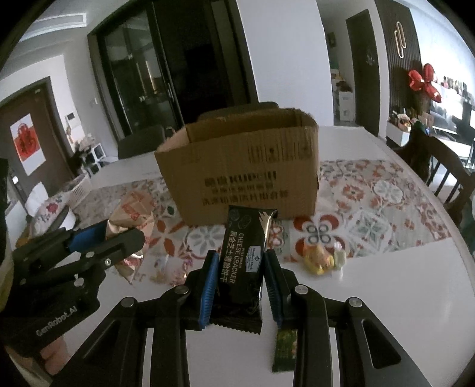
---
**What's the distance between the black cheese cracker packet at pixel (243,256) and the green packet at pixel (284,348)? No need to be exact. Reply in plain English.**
Roughly 0.12 m in a straight line.

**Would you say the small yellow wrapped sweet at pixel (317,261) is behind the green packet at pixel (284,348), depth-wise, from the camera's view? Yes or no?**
yes

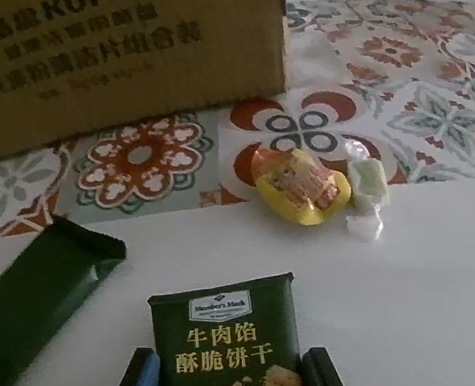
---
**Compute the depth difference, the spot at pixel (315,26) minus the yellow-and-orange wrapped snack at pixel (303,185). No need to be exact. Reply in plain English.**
I'd say 0.16 m.

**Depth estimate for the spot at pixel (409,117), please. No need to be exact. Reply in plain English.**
It's roughly 0.22 m from the lens.

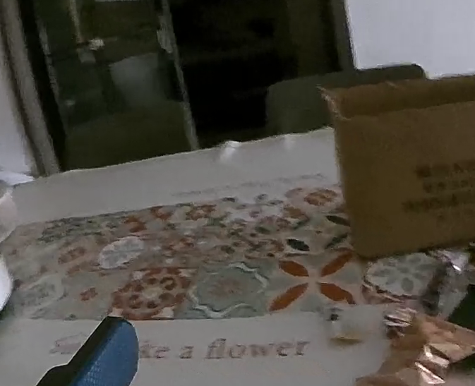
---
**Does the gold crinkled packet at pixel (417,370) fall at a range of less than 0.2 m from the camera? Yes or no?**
no

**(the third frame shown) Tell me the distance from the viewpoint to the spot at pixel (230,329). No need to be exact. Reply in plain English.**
About 0.38 m.

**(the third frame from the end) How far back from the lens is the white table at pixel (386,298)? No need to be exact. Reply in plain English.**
The white table at pixel (386,298) sits about 0.14 m away.

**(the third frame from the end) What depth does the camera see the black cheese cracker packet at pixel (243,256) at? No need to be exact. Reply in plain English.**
Approximately 0.11 m.

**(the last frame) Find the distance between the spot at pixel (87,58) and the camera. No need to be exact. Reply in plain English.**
Roughly 1.87 m.

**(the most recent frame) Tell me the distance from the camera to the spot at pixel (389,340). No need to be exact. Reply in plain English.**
Estimated at 0.31 m.

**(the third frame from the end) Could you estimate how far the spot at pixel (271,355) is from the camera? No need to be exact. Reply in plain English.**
Depth: 0.13 m.

